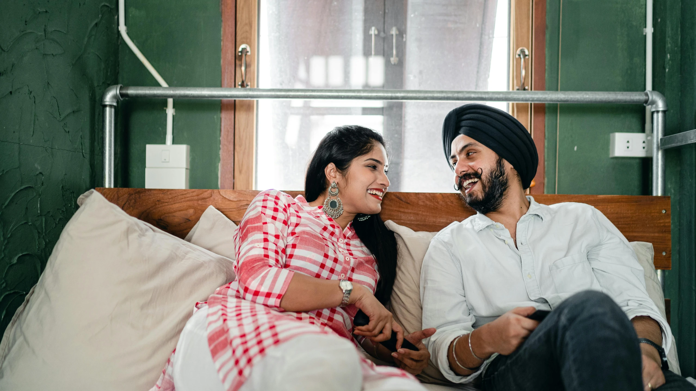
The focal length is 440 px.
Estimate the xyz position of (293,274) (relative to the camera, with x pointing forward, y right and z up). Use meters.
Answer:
(1.01, -0.12, -0.18)

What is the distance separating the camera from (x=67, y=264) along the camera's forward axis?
1.05 meters

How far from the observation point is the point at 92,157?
162 cm

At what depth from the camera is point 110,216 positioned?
113cm

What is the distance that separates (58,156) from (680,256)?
224cm

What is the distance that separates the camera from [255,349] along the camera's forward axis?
0.76 meters

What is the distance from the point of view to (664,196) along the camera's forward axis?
58.4 inches

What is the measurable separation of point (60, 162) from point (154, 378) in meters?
0.84

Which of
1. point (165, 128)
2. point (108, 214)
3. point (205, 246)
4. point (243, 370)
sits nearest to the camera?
point (243, 370)

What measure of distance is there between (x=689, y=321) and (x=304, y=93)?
1642 mm

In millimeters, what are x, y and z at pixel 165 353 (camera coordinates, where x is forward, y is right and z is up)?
(1052, -438, -380)

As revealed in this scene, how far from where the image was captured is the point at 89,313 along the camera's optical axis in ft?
3.34

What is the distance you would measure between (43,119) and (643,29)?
7.55 feet

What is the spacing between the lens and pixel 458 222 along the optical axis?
133 centimetres

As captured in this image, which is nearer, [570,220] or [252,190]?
[570,220]

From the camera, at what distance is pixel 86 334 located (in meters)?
1.00

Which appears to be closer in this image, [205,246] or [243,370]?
[243,370]

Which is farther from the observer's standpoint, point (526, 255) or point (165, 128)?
point (165, 128)

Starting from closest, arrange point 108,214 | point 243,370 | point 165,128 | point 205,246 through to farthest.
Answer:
1. point 243,370
2. point 108,214
3. point 205,246
4. point 165,128

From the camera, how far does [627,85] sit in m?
1.85

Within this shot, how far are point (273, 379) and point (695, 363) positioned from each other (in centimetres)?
165

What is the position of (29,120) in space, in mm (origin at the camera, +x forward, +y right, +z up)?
(1308, -951, 224)

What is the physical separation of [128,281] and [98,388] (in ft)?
0.79
